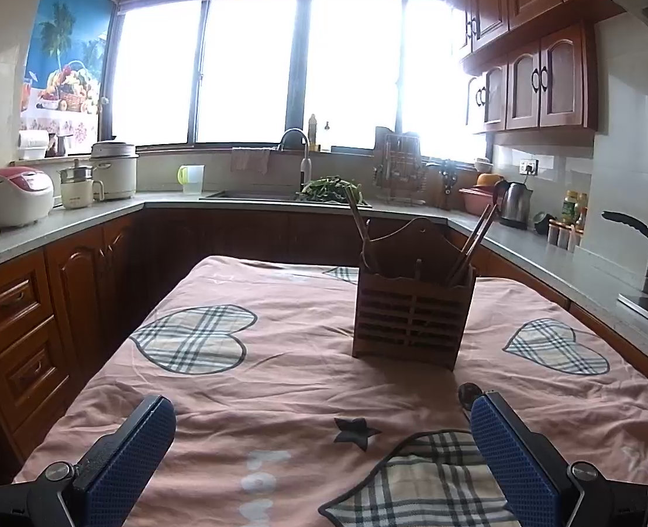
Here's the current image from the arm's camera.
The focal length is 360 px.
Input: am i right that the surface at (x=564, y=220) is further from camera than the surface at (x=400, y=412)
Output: Yes.
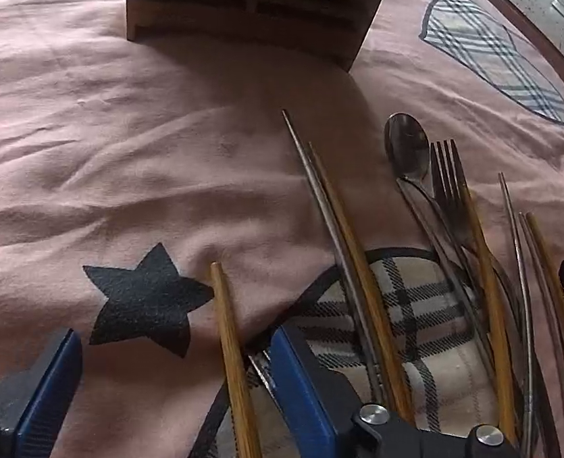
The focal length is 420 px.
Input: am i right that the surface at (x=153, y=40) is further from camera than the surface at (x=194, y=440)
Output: Yes.
